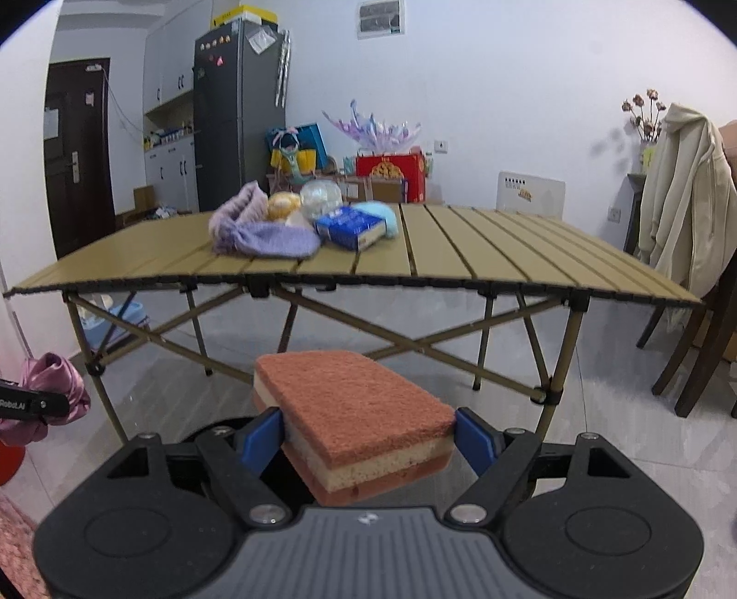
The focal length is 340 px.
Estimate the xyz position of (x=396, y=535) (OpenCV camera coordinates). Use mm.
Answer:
(5, 34, 51)

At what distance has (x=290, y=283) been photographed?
33.6 cm

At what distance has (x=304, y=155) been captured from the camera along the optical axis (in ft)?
6.924

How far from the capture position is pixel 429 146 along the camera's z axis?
2.040 metres

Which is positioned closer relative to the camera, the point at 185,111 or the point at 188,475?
the point at 188,475

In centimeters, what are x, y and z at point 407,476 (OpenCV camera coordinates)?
(1.4, 5.4, 12.0)

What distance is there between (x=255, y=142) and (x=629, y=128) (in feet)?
8.426

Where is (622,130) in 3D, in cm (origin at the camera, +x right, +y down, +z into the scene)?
(158.7, -127.0, 141.5)

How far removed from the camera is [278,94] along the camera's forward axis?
2.152m

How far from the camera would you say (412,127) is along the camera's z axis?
2.022 metres

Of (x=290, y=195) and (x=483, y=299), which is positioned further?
(x=483, y=299)

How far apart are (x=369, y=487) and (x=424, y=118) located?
241.1 cm

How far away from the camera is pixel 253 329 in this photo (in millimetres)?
1305

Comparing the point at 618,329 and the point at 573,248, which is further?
the point at 618,329

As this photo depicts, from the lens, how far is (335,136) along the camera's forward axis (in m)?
2.184

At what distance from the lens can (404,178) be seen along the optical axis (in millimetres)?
1716

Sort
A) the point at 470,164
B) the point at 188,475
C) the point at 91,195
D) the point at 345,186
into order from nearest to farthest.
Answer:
the point at 188,475 < the point at 345,186 < the point at 470,164 < the point at 91,195

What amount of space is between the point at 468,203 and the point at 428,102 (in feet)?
2.515

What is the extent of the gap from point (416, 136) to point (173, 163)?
232.7 cm

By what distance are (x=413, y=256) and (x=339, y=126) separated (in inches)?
82.78

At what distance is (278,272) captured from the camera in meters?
0.336

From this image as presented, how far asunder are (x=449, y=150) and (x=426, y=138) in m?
0.180

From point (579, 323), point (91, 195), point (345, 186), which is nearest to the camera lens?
point (579, 323)
